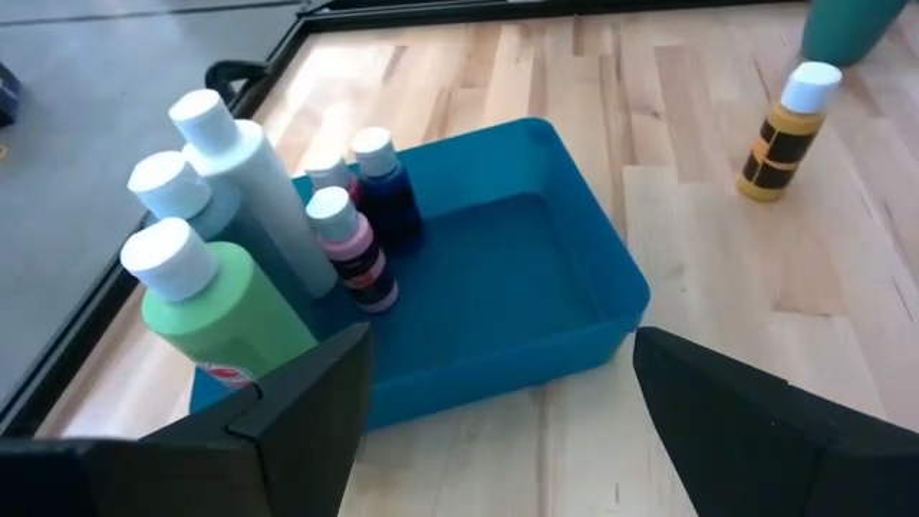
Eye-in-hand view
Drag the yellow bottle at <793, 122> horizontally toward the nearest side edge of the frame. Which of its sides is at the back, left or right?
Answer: left
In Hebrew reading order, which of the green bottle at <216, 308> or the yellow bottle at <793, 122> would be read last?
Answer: the green bottle
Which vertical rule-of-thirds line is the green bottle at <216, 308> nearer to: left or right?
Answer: left
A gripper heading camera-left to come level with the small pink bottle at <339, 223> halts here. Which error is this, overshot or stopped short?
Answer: stopped short
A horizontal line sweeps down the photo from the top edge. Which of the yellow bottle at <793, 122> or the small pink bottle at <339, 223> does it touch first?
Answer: the yellow bottle
